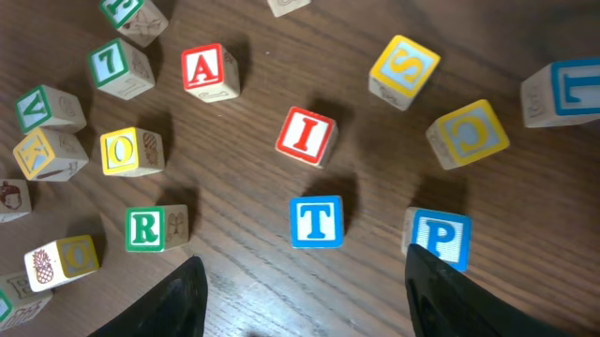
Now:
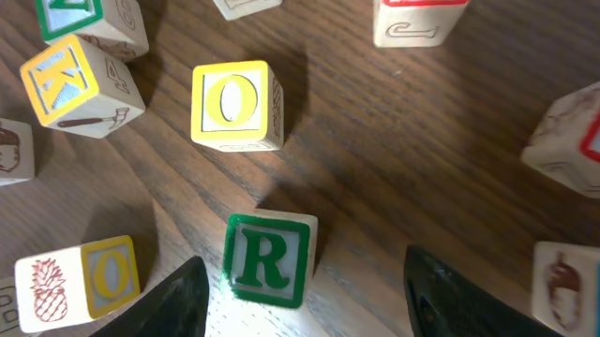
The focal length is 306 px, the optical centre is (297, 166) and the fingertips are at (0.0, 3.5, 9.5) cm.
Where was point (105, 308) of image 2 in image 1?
[75, 273]
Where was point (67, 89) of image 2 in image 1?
[38, 157]
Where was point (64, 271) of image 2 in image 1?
[49, 255]
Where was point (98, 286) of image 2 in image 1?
[70, 262]
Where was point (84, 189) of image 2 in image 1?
[61, 213]
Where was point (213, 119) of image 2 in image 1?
[112, 161]
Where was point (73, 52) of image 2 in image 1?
[39, 137]
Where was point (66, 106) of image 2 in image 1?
[39, 167]
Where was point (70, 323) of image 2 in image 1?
[56, 282]
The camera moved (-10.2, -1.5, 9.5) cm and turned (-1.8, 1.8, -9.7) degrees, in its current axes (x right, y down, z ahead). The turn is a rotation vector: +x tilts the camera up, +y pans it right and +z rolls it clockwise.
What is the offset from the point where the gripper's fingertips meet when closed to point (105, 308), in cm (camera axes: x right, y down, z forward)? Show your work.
Match in image 1: (75, 273)
Lens distortion: small
With the camera's turn undone = (75, 273) rotated by (1.8, -1.8, 9.7) degrees = (48, 225)
Disparity in y = 225 - 308 = -83 px
Pixels from centre = 225 - 166 = 59 px
Depth = (focal length * move down - pixels from centre * move ahead) / disparity = (306 * (-1.5) - 59 * 9.5) / (-83) = (-459 - 560.5) / (-83) = -1019.5 / (-83) = 12.3 cm
Right of the camera = (x - centre x) * depth / focal length = (105 - 297) * 12.3 / 306 = -7.7 cm
Down from the camera = (y - centre y) * depth / focal length = (308 - 166) * 12.3 / 306 = 5.7 cm
Offset = (right, down, depth) - fingertips = (-7.7, 5.7, 12.3) - (0.0, 3.5, 9.5) = (-7.7, 2.2, 2.8) cm
Between the fingers? no
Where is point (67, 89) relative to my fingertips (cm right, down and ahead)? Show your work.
Match in image 1: (38, 157)
Lens distortion: too large to triangulate
Estimated depth ~ 12.3 cm
Right of the camera ~ -9.4 cm
Down from the camera ~ -3.2 cm
Offset = (right, down, depth) - fingertips = (-9.4, -3.2, 12.3) - (0.0, 3.5, 9.5) = (-9.4, -6.7, 2.8) cm
Between the fingers? no
